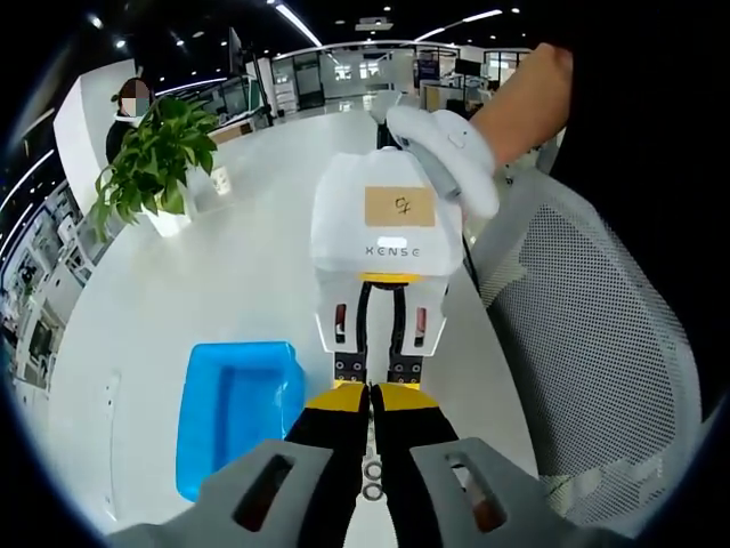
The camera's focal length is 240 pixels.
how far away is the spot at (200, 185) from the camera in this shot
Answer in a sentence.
I'd estimate 69.0 centimeters.

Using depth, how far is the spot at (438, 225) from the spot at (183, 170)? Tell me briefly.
Close to 56.8 centimeters.

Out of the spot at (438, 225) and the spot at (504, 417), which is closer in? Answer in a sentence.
That would be the spot at (438, 225).

